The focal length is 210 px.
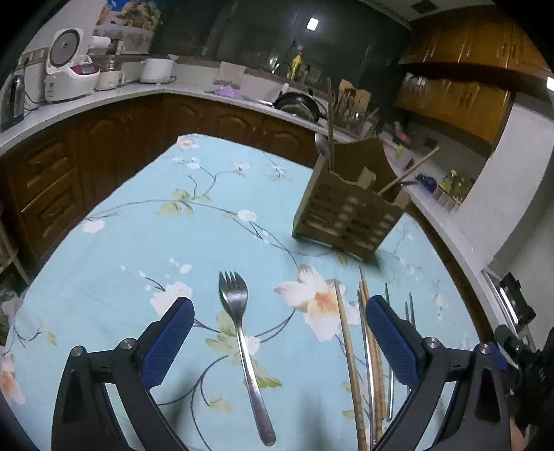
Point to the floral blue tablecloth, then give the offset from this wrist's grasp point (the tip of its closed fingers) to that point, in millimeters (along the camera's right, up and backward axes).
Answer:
[138, 243], offset (-166, 33, -91)

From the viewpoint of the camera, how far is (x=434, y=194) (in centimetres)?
113.7

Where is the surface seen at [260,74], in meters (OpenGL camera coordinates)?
(-0.144, 1.260, -1.306)

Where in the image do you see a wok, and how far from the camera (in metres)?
(301, 103), 1.169 metres

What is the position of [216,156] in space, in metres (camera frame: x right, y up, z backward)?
(-0.146, 0.197, -0.468)

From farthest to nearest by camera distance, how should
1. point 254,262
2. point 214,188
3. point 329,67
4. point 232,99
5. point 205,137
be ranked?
point 329,67 > point 232,99 > point 205,137 > point 214,188 > point 254,262

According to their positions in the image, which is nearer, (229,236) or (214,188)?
(229,236)

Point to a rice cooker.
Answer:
[69, 66]

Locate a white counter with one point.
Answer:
[113,95]

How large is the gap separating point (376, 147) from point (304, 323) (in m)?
0.290

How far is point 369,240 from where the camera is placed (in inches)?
13.35

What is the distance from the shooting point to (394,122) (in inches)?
63.18

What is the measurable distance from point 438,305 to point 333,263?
26.3cm

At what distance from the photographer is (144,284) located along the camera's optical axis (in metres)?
0.189

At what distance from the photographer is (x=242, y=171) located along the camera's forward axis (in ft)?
1.482

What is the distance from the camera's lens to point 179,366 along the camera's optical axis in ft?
0.485

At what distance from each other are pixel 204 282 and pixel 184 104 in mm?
1246

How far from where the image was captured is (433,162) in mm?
1320

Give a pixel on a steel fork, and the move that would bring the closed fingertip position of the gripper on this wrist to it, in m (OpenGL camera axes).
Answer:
(242,339), offset (-0.035, -0.057, -0.060)

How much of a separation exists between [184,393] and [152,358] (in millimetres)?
108

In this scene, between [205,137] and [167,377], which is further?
[205,137]

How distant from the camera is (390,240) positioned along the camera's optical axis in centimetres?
47.9

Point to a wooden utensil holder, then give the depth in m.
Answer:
[350,207], 0.305 m
